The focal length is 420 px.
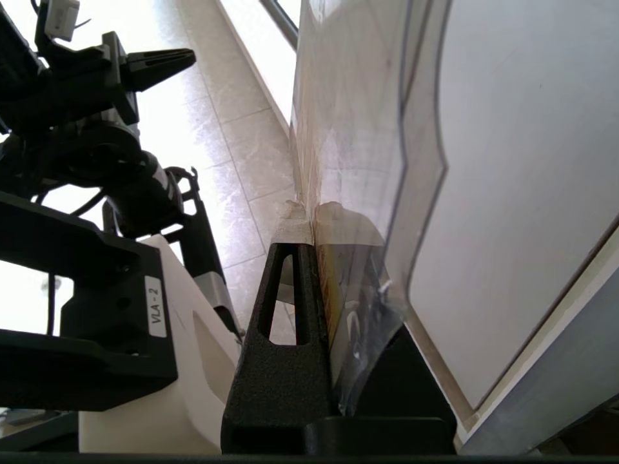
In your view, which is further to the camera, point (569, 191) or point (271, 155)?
point (271, 155)

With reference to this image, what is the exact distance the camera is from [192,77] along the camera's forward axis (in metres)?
2.331

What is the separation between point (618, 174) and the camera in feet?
1.419

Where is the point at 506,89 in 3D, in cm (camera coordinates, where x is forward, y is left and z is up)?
(54.6, -24.8, 18.0)

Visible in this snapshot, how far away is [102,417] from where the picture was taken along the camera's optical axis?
7.89 inches

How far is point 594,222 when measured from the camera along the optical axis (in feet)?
1.583

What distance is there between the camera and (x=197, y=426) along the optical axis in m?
0.204

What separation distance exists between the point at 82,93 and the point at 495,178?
557 millimetres

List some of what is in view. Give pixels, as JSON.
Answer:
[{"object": "card", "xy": [353, 161]}]

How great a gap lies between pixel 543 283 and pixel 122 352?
57.7 cm

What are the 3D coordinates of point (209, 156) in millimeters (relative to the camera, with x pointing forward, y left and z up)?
(1983, 484, 366)

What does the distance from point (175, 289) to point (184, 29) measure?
2835 millimetres

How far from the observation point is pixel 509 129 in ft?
1.852

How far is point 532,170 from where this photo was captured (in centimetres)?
55.0

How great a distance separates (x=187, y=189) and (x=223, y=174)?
131.0cm

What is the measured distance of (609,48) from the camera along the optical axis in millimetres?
400

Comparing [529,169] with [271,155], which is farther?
[271,155]
